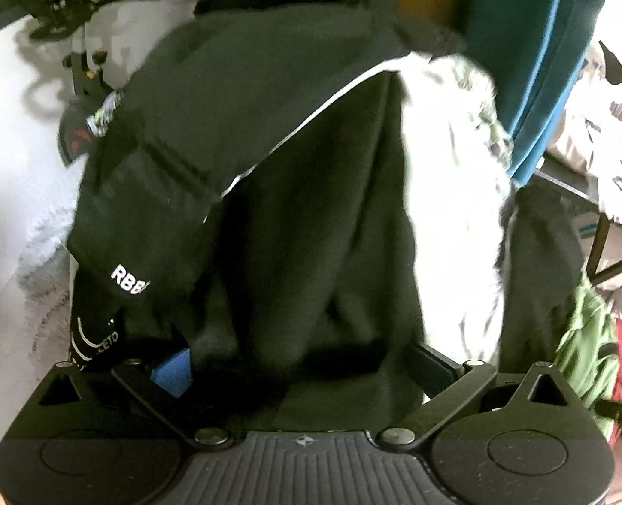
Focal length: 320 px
Of the point at (461, 247) and the black garment at (302, 197), the one farther from the camera is the point at (461, 247).
The distance between the lens and the point at (549, 268) is 0.226 m.
The point at (429, 240) and the point at (409, 160) sit about 0.040 m from each other.
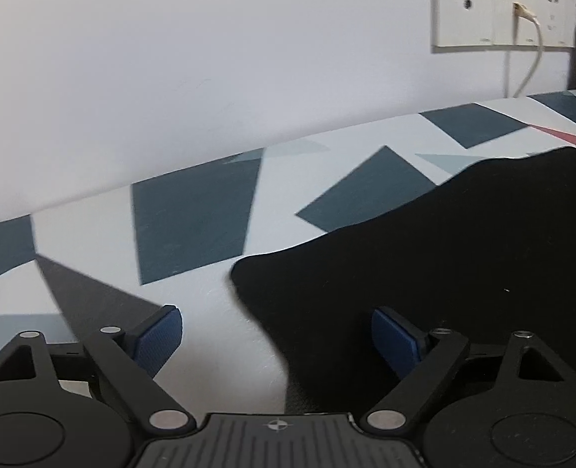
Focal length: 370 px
Of the point at (159, 185) and the black garment at (500, 252), the one farther from the camera is the point at (159, 185).
The distance between the lens and the point at (165, 195) is 0.234 m.
The point at (448, 322) and the black garment at (500, 252) sit about 0.052 m from each other.
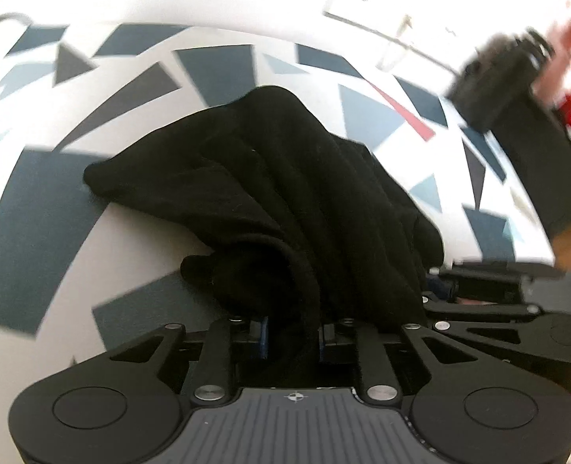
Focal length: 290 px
Of the point at (412, 141) and the dark bottle at (491, 90), the one farther from the camera is the dark bottle at (491, 90).
The distance between the lens and the point at (55, 238) is 0.133 m.
The point at (447, 125) and the point at (398, 417) sit about 0.415 m from each other.
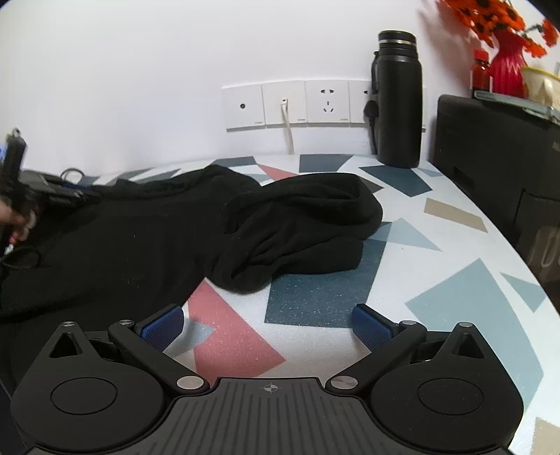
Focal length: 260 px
Of the counter at (455, 298) and the point at (216, 22), the one farther from the camera is the point at (216, 22).
The distance between the lens and the point at (297, 86) is 0.398 m.
The point at (301, 322) and the counter at (455, 298) sit about 0.110 m from each other.
